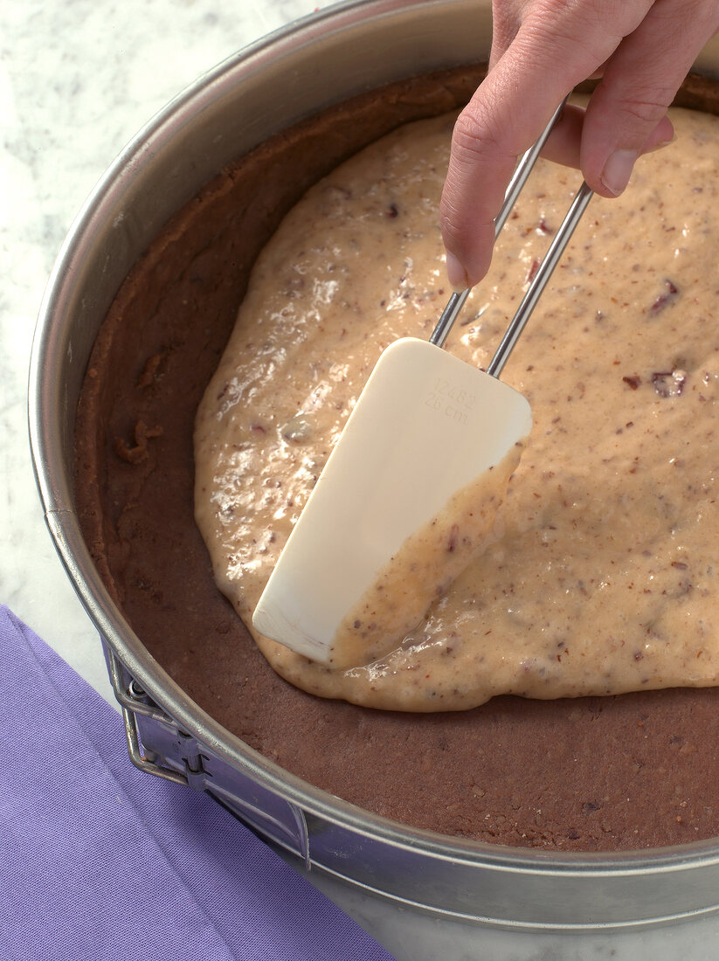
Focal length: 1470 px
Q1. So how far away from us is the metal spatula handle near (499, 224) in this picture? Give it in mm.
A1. ~423 millimetres.

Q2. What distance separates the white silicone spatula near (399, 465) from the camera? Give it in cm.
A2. ~39.7 centimetres.

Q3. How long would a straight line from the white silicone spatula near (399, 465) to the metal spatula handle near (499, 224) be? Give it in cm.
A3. ~8.0 centimetres.

